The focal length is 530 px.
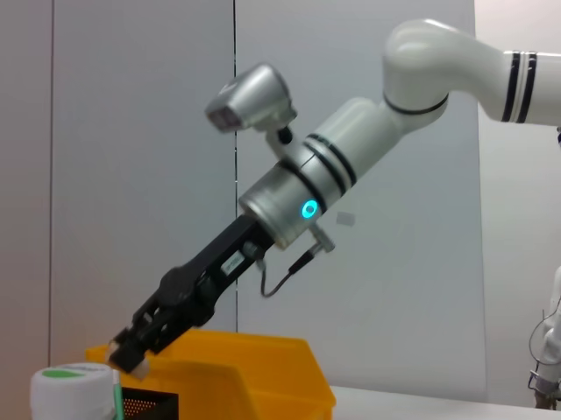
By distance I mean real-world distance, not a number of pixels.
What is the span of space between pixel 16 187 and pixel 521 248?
6.534 feet

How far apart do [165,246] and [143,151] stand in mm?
134

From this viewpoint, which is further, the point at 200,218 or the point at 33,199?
the point at 200,218

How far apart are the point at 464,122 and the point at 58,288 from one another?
60.7 centimetres

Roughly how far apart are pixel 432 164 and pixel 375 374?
337 mm

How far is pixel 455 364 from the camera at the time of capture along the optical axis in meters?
0.790

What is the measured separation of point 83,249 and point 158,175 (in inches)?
6.63

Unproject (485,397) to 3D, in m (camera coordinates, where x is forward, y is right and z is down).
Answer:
(0.775, 0.302, 0.267)

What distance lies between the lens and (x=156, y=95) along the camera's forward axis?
0.749m

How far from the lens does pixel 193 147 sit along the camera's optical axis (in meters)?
0.824

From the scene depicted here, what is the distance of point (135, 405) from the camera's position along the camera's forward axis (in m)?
0.437

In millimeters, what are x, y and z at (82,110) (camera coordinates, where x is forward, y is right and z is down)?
(624, -222, -119)

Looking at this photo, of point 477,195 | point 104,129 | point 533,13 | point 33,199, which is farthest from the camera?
point 533,13

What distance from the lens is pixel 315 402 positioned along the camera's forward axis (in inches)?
22.12

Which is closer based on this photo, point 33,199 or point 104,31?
point 33,199

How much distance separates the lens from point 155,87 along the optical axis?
748 mm

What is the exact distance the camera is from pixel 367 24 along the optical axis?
2.851ft

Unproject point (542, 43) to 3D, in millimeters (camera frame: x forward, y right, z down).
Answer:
(2046, 1015, -645)

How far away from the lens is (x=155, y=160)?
739 millimetres

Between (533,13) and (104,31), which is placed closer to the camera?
(104,31)

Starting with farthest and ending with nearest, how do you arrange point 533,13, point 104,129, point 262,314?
point 533,13, point 262,314, point 104,129

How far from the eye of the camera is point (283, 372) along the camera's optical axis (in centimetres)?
58.2

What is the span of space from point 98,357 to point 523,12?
82.94 inches
